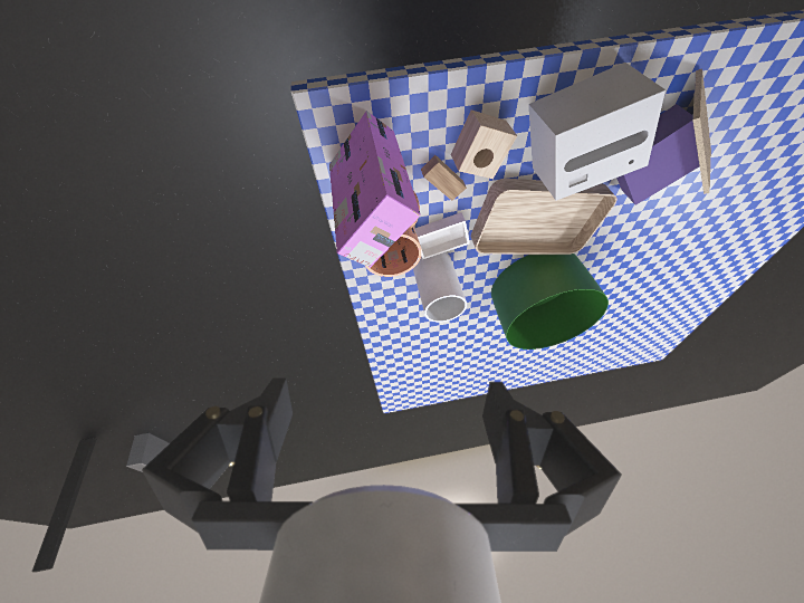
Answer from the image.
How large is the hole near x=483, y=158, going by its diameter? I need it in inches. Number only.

1.0

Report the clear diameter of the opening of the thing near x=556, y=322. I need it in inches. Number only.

7.6

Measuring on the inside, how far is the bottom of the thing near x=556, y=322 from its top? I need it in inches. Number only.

4.0

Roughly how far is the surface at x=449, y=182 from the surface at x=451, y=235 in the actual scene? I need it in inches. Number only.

4.6

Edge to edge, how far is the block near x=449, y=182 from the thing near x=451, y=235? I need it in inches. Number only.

1.7

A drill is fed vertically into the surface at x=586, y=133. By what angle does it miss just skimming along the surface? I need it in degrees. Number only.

90

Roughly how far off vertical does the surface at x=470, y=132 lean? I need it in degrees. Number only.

1

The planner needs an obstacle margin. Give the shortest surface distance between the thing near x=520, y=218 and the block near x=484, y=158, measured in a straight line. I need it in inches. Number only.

1.6

